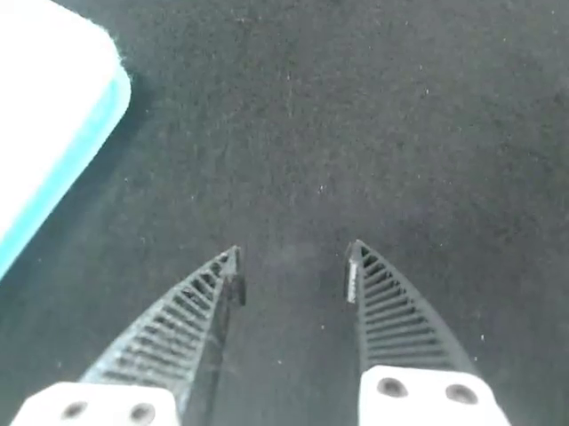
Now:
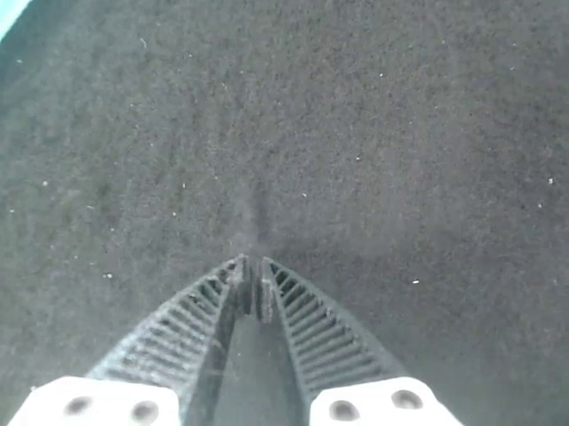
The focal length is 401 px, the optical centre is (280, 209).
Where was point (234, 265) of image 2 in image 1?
moved
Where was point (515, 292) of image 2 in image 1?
out of view
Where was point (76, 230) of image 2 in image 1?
hidden
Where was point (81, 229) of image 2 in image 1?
hidden
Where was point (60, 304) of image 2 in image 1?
out of view
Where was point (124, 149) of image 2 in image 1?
hidden
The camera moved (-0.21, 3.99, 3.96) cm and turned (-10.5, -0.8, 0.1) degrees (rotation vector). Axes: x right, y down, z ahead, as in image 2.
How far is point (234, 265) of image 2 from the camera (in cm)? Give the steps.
In image 1: it moved, so can't triangulate
Depth by eye ≈ 12.7 cm
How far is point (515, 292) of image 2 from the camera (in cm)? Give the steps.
In image 1: out of view, so can't triangulate
Depth by eye ≈ 13.6 cm
